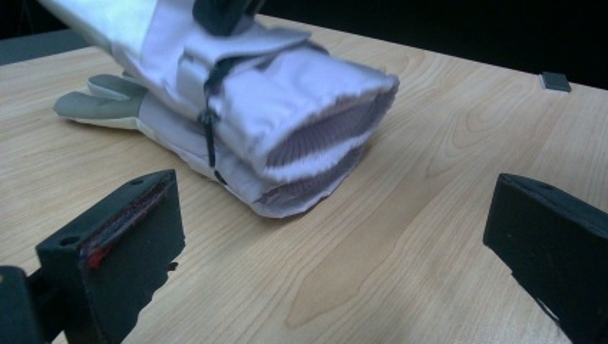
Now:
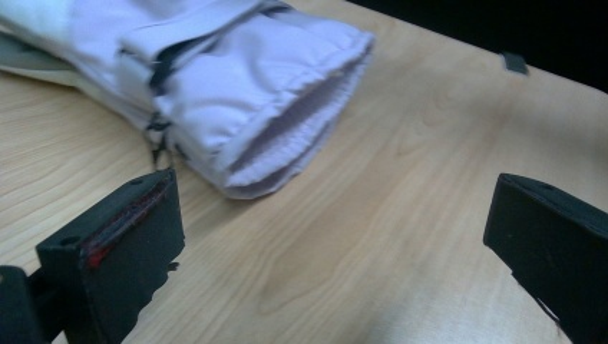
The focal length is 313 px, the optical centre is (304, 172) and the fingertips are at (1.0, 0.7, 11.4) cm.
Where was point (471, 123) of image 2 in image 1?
[505, 143]
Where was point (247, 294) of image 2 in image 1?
[276, 308]
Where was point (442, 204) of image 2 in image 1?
[473, 223]
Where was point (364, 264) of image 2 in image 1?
[391, 282]
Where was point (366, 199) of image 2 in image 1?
[393, 220]
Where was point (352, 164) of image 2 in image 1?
[379, 187]
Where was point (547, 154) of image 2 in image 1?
[594, 170]
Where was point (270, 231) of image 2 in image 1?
[300, 250]
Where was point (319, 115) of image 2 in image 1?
[345, 142]
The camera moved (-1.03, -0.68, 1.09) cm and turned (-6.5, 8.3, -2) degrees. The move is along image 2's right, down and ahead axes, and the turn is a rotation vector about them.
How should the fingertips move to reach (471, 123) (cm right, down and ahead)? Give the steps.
Same point in image 1: (505, 143)
Lens distortion: small
With the camera's turn undone = (505, 143) rotated by (6.5, -8.3, 2) degrees = (450, 116)
Parallax in x = 450 - 471 = -21 px
Pixels from centre = 450 - 304 = 146 px
Depth = (focal length × move right - pixels from centre × move ahead) / parallax = (313 × (-1.03) - 146 × 1.09) / (-21) = (-322.39 - 159.14) / (-21) = -481.53 / (-21) = 22.9 cm
Right of the camera = (x - centre x) × depth / focal length = (471 - 304) × 22.9 / 313 = 12.2 cm
Down from the camera = (y - centre y) × depth / focal length = (123 - 172) × 22.9 / 313 = -3.6 cm
Offset = (right, down, depth) - fingertips = (12.2, -3.6, 22.9) - (1.0, 0.7, 11.4) = (11.2, -4.3, 11.5) cm
Between the fingers? no
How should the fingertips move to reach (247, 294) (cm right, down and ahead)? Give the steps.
Same point in image 1: (276, 308)
Lens distortion: small
With the camera's turn undone = (276, 308) rotated by (6.5, -8.3, 2) degrees = (227, 268)
Parallax in y = 268 - 294 = -26 px
Pixels from centre = 268 - 172 = 96 px
Depth = (focal length × move down - pixels from centre × move ahead) / parallax = (313 × (-0.68) - 96 × 1.09) / (-26) = (-212.84 - 104.64) / (-26) = -317.48 / (-26) = 12.2 cm
Right of the camera = (x - centre x) × depth / focal length = (247 - 304) × 12.2 / 313 = -2.2 cm
Down from the camera = (y - centre y) × depth / focal length = (294 - 172) × 12.2 / 313 = 4.8 cm
Offset = (right, down, depth) - fingertips = (-2.2, 4.8, 12.2) - (1.0, 0.7, 11.4) = (-3.2, 4.1, 0.8) cm
Between the fingers? no
